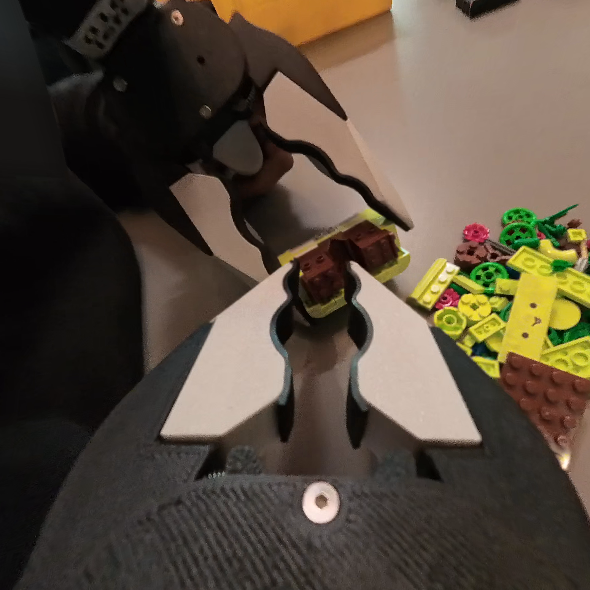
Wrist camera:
[request] How far into the scene is the spot at (213, 258), counting from the camera? (Unit: inches)
[reply] About 9.6 in.
[request] whats closer to the camera the spot at (73, 31) or the spot at (241, 450)
[reply] The spot at (241, 450).
[request] What depth would a depth sensor at the camera report for the spot at (233, 368)? (Unit: inches)
[reply] About 3.2 in.
[request] Pick the farther one: the spot at (377, 420) or the spot at (399, 324).
[reply] The spot at (399, 324).
